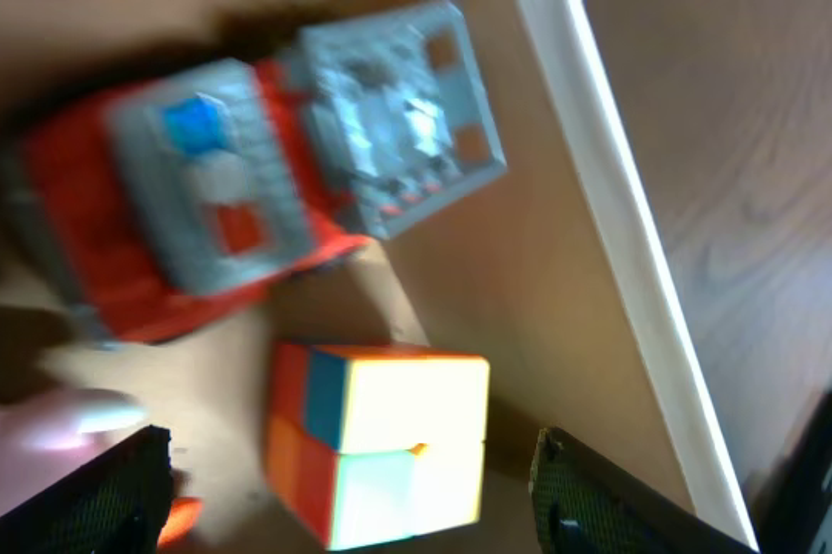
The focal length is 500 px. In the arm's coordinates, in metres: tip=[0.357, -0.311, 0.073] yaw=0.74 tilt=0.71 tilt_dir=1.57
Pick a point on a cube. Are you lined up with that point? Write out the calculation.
Cube: at (376, 407)
Spot straight below the gripper: (222, 389)
Error right in the image ≈ 0.028 m
Error up in the image ≈ 0.001 m
Image right, in the arm's axes = (cos(yaw), sin(yaw)) = (cos(0.74), sin(0.74)) = (0.738, 0.674)
Image up, in the arm's axes = (-sin(yaw), cos(yaw)) = (-0.674, 0.738)
Move = error right · image right + error up · image up = 0.028 · (0.738, 0.674) + 0.001 · (-0.674, 0.738) = (0.020, 0.020) m
New position = tip + move = (0.357, -0.311) + (0.020, 0.020) = (0.377, -0.291) m
Length of the move = √(0.020² + 0.020²) = 0.028 m
Lined up (within 0.02 m)? 0.028 ≥ 0.02, so no
